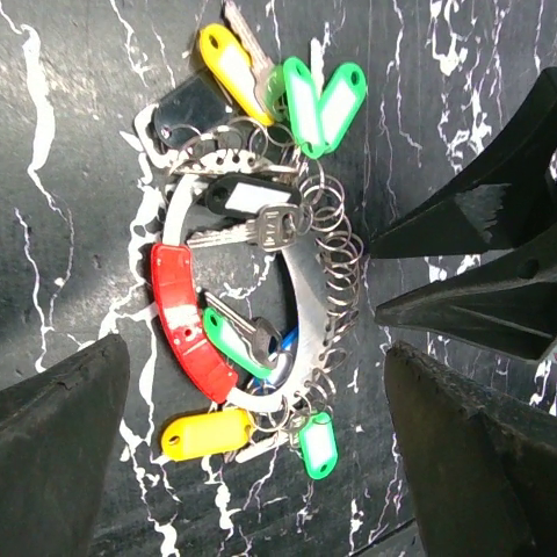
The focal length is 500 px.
An arm moving in from the image's left side grabs the first object it reaches horizontally. Which is it, the green key @ column 317, row 441 or the yellow key @ column 201, row 434?
=> the yellow key
If I nudge the green key @ column 317, row 441 away from the yellow key @ column 201, row 434, which way does it travel in the photo, left or right?
=> right
